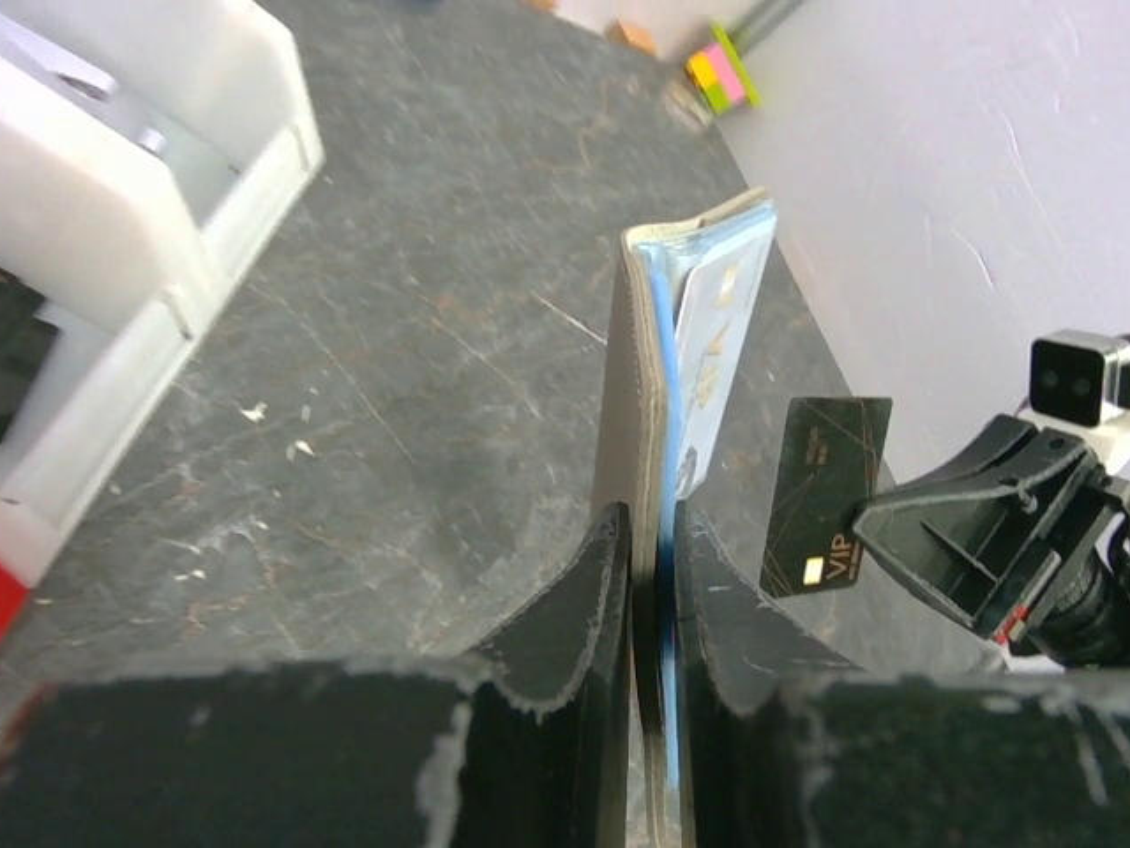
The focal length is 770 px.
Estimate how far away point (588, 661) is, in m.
0.075
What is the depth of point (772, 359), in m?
0.707
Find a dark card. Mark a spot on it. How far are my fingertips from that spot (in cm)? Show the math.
Where the fingertips would meet: at (653, 521), depth ≈ 14.9 cm
Dark card: at (836, 424), depth ≈ 29.9 cm
Ahead = object depth - fingertip depth = 29.9 - 14.9 = 15.0 cm
Right of the fingertips ≈ 6.9 cm
Down from the fingertips ≈ -1.9 cm
Straight-line distance = √(ahead² + right² + down²) = √(15.0² + 6.9² + (-1.9)²) = 16.6 cm
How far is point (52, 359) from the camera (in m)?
0.282
